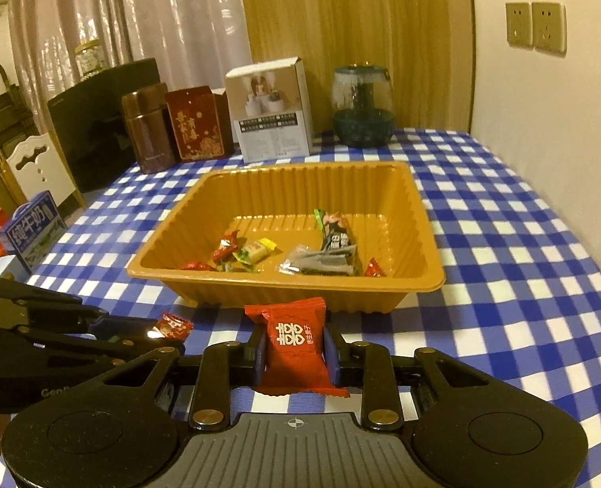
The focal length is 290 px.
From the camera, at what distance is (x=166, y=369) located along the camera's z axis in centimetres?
7.3

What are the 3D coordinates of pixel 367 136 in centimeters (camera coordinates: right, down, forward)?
(12.8, -20.8, 53.9)

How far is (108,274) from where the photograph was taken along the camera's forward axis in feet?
1.115

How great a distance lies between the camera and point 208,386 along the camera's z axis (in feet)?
0.218

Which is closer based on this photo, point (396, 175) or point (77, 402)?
point (77, 402)

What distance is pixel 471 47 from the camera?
0.486 meters

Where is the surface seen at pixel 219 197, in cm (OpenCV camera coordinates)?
(-11.1, -6.4, 39.7)

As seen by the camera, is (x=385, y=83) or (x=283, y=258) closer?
(x=283, y=258)

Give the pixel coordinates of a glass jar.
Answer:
(362, 107)

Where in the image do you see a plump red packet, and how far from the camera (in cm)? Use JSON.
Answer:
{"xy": [296, 342], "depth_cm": 12.5}

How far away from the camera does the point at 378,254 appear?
318 millimetres

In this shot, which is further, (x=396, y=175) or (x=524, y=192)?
(x=524, y=192)

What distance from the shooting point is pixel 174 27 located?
1127mm

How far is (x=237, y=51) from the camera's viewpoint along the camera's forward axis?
1230mm

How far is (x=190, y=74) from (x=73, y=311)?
1529 mm

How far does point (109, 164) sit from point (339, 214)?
82.3 cm

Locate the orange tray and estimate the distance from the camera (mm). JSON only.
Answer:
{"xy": [423, 222], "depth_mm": 249}

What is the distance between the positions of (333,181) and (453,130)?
466 millimetres

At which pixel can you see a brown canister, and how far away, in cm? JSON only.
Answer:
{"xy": [149, 127], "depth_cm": 54.3}

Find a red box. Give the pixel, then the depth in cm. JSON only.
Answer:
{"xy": [194, 123], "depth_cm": 55.3}

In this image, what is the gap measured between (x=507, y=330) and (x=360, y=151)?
0.429m

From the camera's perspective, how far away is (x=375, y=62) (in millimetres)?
548

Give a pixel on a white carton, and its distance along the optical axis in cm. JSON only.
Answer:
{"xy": [272, 111], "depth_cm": 50.2}
